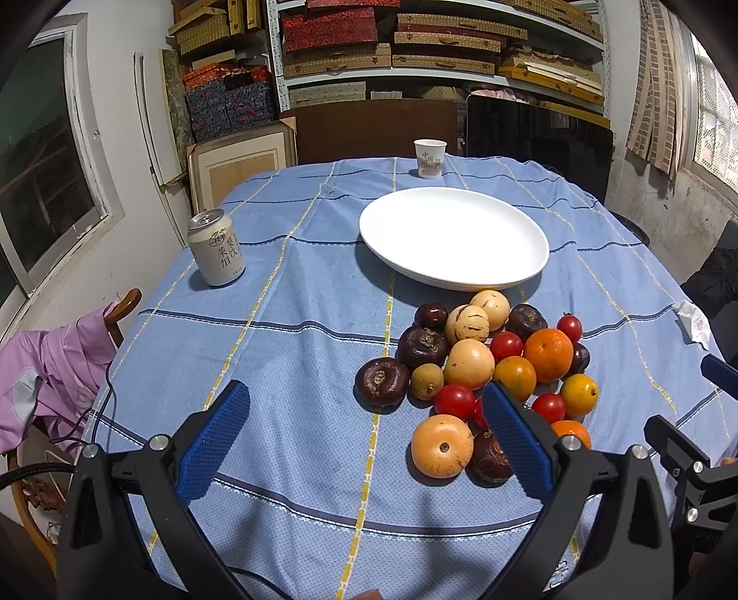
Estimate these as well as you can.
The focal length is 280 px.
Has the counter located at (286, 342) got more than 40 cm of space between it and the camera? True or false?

false

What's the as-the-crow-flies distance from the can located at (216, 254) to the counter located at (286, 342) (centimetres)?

15.2

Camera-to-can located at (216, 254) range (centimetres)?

31.3

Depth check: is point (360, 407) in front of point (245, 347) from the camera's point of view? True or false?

true

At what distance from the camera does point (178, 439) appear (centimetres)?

6.6

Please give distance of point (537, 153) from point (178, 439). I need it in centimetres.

165.7

